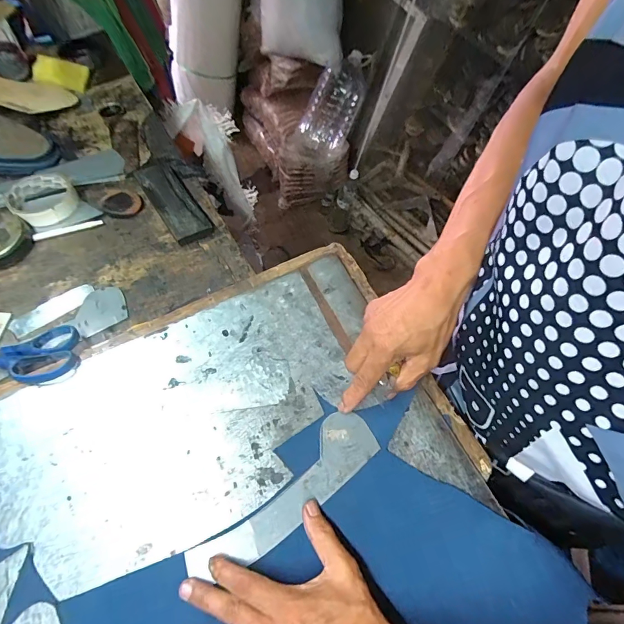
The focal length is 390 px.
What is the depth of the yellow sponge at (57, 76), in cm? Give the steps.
Opposite edges: (32, 66), (88, 81)
Physical size ≈ 10.7 cm
Size in pixels = √((88 − 32)² + (81 − 66)²) = 58 px
Distance = focal length × physical size ÷ size in pixels = 390 × 10.7 ÷ 58 = 71.9 cm
